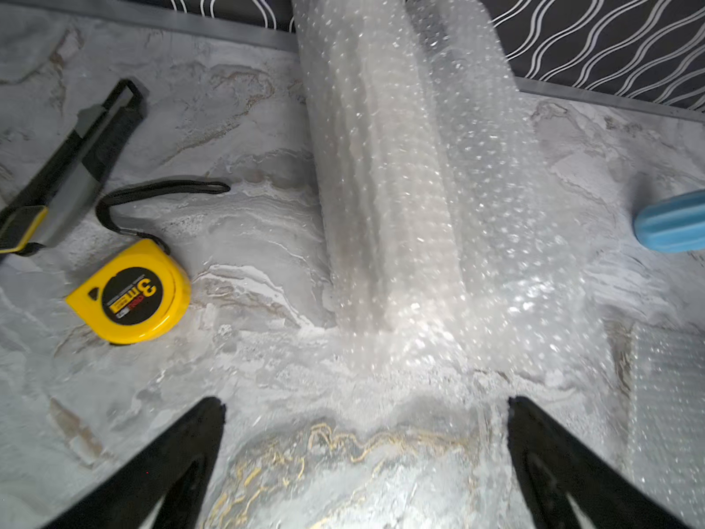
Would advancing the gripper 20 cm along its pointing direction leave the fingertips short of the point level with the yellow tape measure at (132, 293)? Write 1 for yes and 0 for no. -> 0
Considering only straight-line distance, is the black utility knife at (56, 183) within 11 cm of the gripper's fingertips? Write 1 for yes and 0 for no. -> 0
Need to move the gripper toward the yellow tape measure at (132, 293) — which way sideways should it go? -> Left.
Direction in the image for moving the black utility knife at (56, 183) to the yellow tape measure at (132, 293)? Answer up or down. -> Down.
